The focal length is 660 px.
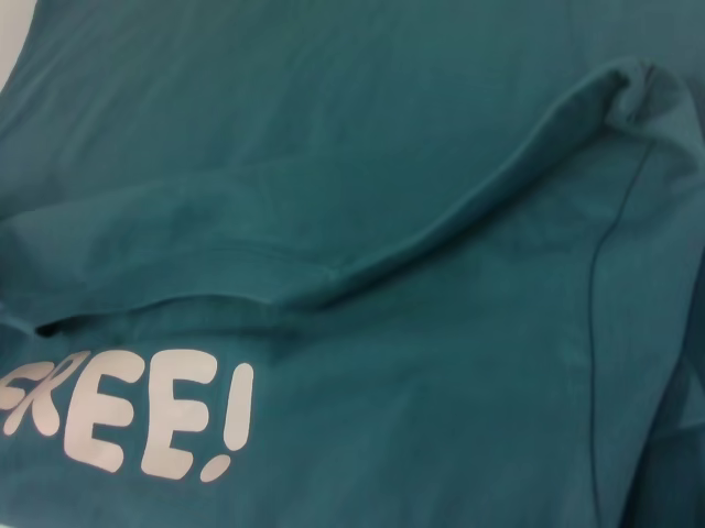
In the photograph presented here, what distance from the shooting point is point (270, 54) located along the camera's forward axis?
412 mm

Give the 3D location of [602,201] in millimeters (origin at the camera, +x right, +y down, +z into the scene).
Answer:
(93, -25, 257)

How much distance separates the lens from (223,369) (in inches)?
11.86

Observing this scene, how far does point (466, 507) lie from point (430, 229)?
11.7cm

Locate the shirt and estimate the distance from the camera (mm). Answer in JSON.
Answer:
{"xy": [364, 144], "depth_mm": 334}

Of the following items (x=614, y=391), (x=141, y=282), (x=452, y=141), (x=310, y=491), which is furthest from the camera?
(x=141, y=282)

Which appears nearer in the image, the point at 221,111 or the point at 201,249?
the point at 201,249

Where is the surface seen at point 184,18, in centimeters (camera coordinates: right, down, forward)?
(-12.6, -17.9, 48.5)

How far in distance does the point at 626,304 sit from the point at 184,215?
238 millimetres

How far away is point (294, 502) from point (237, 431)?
0.142 feet

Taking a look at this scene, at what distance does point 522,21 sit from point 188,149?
201mm

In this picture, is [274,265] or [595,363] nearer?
[595,363]

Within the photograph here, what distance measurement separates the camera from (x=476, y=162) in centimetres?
29.6

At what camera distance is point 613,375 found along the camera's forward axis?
21.9 centimetres

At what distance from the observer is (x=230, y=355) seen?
0.994ft

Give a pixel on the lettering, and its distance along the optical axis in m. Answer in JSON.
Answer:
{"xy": [111, 410], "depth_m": 0.320}

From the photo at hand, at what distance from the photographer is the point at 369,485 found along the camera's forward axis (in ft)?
0.79

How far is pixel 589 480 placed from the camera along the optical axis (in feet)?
0.68

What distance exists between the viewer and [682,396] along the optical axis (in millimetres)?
208
